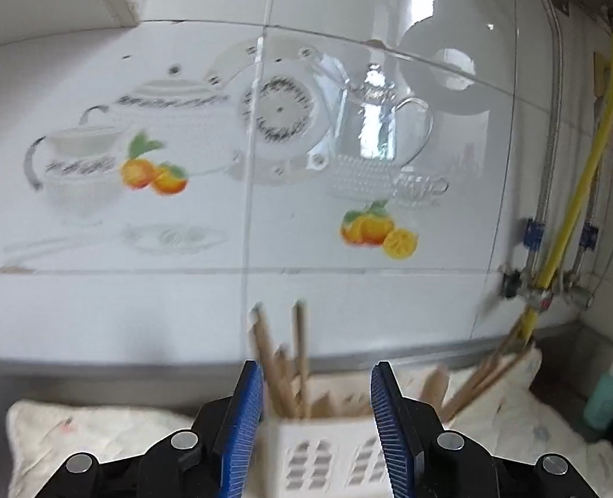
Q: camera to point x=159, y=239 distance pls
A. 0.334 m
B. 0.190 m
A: A. 0.334 m
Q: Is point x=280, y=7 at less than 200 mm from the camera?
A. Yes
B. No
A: B. No
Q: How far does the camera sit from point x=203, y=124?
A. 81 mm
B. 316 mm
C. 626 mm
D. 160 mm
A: B. 316 mm
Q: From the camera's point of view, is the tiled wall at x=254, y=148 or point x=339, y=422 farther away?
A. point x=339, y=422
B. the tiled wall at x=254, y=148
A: B. the tiled wall at x=254, y=148
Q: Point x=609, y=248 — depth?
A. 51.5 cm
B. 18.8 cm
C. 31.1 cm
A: A. 51.5 cm
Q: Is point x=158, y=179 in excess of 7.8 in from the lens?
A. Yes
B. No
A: A. Yes
